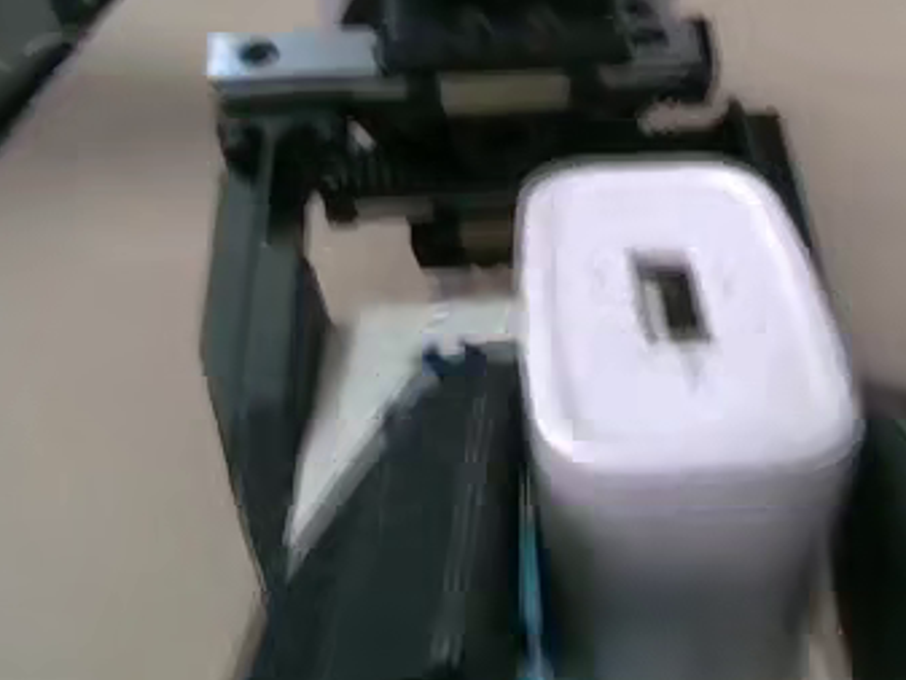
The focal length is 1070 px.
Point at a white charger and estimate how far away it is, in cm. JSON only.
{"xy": [686, 372], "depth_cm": 7.9}
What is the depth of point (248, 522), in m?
0.127
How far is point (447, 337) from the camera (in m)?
0.144
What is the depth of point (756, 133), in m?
0.161
